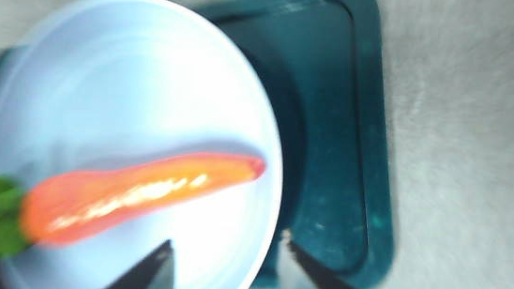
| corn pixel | Not in this picture |
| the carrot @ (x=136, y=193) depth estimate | 223 mm |
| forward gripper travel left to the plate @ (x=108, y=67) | 156 mm |
